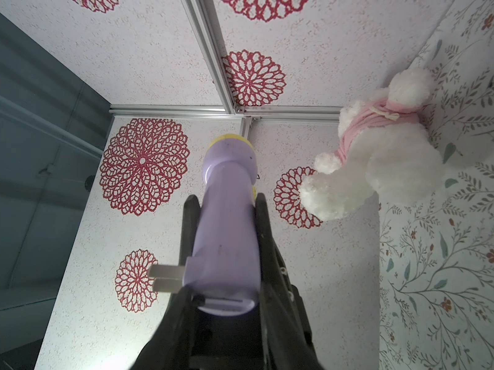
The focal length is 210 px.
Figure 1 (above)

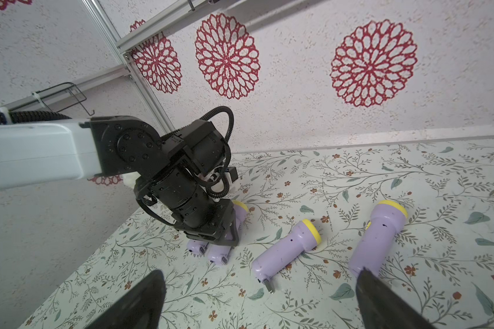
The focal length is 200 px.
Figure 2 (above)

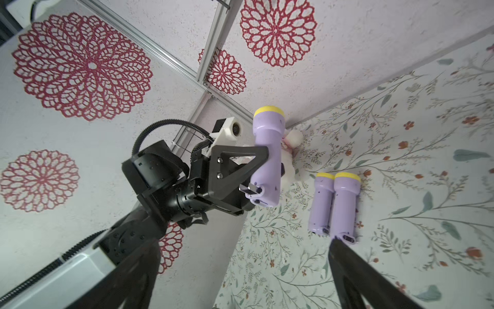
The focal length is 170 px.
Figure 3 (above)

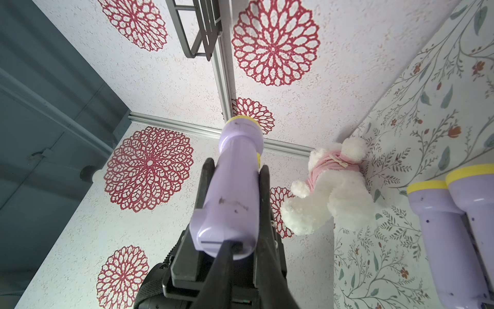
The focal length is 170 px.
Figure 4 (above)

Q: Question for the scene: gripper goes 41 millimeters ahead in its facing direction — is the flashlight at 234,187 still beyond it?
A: No.
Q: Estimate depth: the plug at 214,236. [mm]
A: I'd say 88 millimeters.
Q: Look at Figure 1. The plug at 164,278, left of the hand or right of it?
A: That's left.
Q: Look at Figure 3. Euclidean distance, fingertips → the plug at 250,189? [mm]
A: 99 millimeters.
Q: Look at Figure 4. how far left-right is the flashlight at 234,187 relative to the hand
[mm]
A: About 7 millimeters left, I think.
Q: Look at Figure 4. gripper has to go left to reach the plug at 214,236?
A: Yes.
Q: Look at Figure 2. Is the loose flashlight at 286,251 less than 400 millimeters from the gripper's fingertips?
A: Yes.
